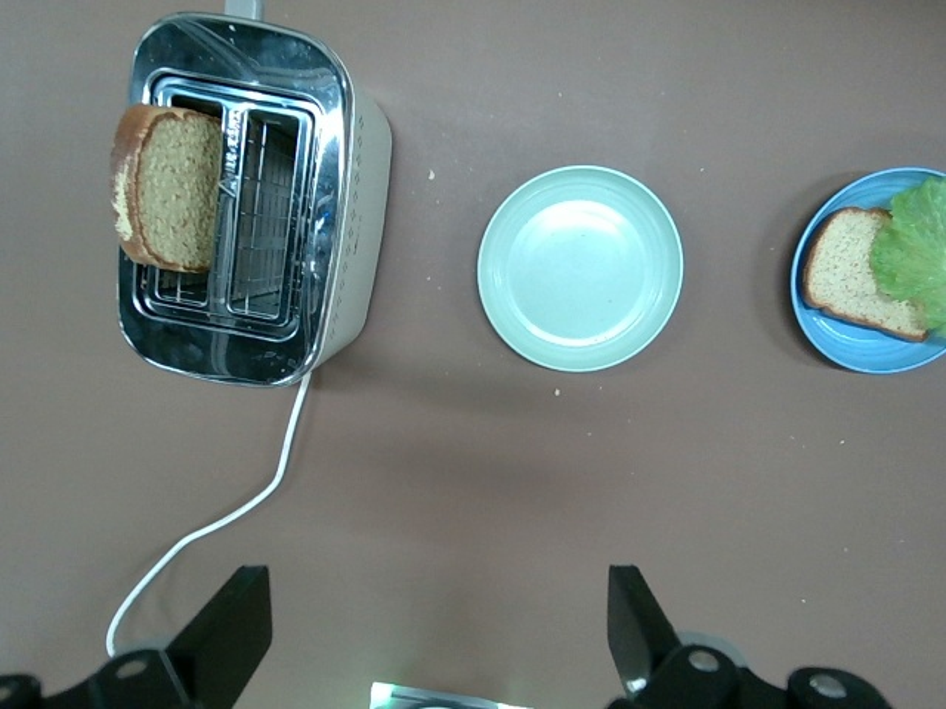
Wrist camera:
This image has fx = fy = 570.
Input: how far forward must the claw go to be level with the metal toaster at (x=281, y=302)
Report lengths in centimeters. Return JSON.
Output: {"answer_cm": 25.2}
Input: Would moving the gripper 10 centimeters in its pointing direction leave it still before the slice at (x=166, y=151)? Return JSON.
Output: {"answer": true}
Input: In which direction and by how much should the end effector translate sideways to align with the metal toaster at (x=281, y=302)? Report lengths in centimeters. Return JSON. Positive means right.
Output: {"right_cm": -13.1}
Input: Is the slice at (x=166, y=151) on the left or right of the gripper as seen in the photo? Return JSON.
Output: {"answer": "left"}
